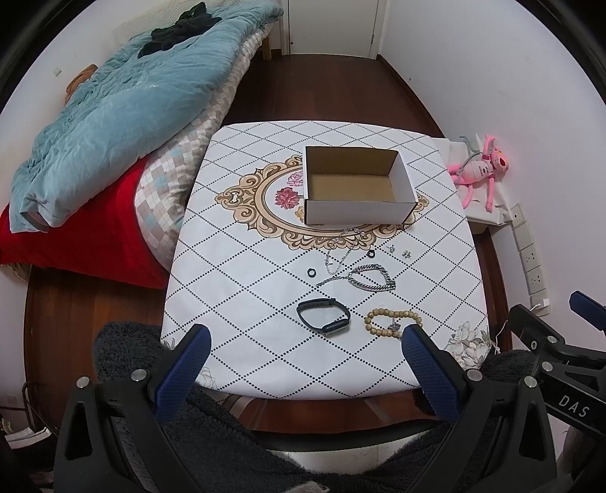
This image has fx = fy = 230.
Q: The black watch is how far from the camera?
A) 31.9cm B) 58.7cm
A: A
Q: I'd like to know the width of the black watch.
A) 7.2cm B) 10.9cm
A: A
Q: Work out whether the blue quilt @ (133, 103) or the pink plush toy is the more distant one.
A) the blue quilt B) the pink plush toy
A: B
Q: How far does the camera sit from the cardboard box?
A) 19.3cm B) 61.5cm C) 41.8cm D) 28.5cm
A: C
